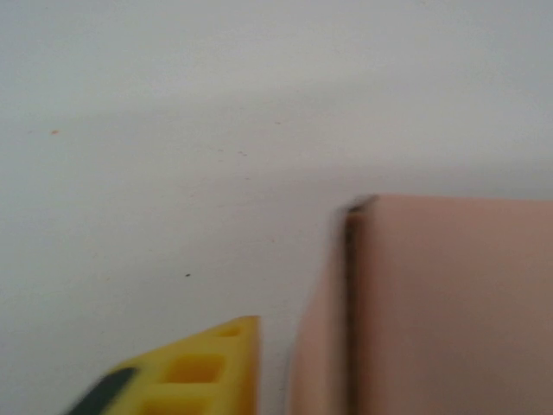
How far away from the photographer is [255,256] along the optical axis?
0.144m

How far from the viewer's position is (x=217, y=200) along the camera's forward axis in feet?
0.515

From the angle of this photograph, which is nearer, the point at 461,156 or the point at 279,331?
the point at 279,331

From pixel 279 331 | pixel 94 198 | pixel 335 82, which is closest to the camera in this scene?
pixel 279 331

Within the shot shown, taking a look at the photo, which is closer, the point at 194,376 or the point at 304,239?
the point at 194,376

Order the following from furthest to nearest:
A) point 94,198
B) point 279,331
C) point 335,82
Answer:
point 335,82, point 94,198, point 279,331

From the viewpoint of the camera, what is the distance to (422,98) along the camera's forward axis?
0.632 feet

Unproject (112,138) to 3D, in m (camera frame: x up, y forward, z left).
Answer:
(0.035, 0.173, 0.083)

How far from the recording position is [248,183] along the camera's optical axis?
16.2 centimetres

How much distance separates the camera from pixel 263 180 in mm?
163

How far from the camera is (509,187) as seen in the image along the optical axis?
16.4 centimetres

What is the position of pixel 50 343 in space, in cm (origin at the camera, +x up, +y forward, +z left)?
(-5.1, 12.5, 8.4)

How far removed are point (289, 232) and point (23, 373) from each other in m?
0.112

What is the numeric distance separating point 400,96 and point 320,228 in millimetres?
98

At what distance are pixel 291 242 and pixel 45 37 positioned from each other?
20.5cm

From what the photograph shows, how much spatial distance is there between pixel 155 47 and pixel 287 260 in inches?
6.29

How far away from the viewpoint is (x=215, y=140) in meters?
0.174

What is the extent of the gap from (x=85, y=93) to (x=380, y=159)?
0.165m

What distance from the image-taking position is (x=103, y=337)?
0.416 feet

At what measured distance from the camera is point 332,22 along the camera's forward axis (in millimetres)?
225

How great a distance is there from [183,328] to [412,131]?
14.8 centimetres

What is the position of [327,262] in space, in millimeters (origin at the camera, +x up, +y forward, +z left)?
(-23, 143, -23)

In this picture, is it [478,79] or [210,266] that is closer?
[210,266]
